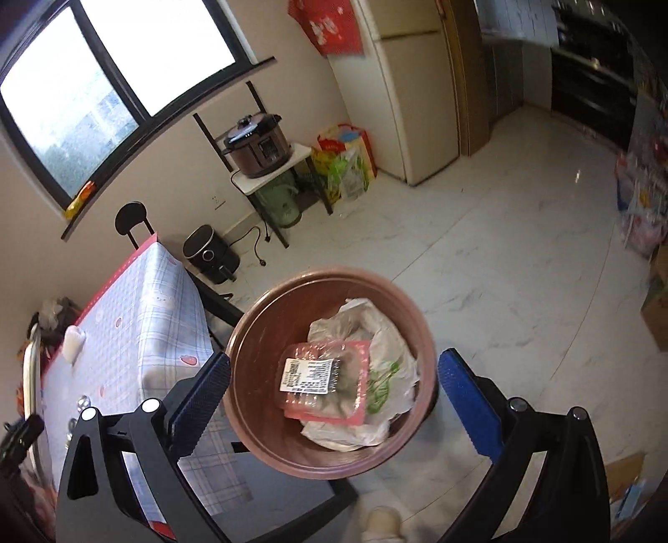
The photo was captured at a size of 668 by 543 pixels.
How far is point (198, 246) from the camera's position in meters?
1.29

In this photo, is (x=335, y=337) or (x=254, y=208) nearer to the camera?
(x=335, y=337)

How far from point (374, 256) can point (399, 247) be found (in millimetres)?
128

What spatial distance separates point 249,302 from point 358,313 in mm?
1066

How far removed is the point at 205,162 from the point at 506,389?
1782 mm

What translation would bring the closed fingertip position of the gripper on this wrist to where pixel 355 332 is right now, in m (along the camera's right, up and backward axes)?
(0.032, -0.040, -0.224)

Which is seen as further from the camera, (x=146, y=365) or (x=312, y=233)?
(x=312, y=233)

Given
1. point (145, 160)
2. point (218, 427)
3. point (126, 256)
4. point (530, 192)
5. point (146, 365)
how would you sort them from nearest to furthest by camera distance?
point (146, 365), point (218, 427), point (145, 160), point (530, 192), point (126, 256)

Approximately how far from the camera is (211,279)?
1.41 m

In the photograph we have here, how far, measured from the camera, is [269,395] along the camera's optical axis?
1.090 feet

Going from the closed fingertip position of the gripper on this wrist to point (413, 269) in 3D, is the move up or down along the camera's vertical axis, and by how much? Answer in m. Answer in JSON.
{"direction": "up", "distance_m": 0.074}

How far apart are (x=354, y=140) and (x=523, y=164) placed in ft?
3.73

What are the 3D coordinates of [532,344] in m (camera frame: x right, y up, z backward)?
(0.768, -0.256, -0.740)

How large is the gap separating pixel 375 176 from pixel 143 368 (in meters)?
1.59

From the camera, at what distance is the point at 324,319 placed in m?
0.37

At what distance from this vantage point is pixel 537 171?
45.44 inches

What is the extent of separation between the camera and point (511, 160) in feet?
4.17

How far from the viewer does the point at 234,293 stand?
1.37 metres

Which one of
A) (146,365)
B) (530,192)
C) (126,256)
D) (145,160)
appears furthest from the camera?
(126,256)

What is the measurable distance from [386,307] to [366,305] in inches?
1.18

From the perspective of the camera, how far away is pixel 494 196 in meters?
1.16

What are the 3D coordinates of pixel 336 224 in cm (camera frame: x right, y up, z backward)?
(2.3, 29.2, -140.4)

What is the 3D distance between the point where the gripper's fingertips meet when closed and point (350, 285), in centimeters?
20.9

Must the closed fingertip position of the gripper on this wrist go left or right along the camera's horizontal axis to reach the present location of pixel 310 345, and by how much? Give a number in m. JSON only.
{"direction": "left", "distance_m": 0.031}

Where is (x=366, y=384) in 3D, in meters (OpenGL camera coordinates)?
(0.045, -0.140, -0.316)

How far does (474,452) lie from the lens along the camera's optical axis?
62.3 cm

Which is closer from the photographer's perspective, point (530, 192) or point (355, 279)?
point (355, 279)
